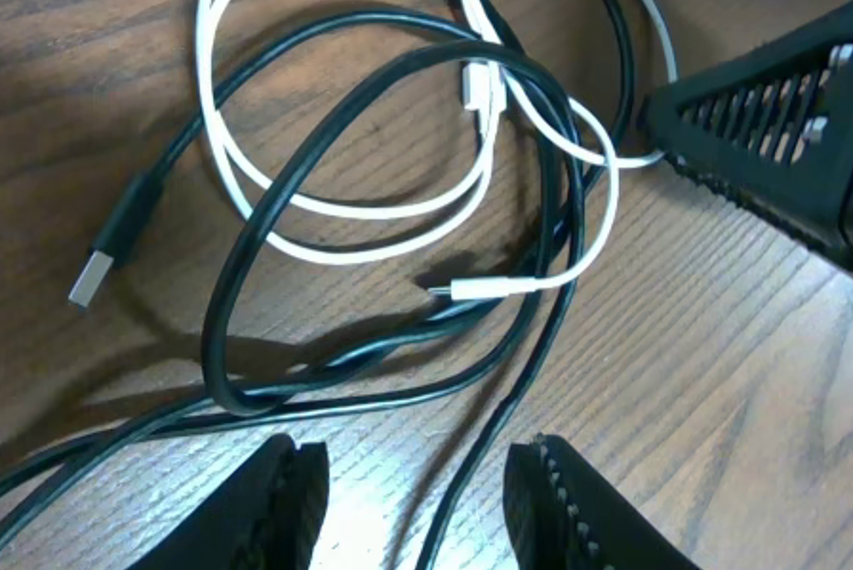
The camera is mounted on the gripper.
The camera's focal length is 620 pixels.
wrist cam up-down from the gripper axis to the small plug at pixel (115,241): 8 millimeters up
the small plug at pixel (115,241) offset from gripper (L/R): 73 millimeters to the left
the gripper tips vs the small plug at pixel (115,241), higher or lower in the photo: lower
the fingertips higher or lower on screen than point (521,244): lower
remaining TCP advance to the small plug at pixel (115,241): 65 millimeters
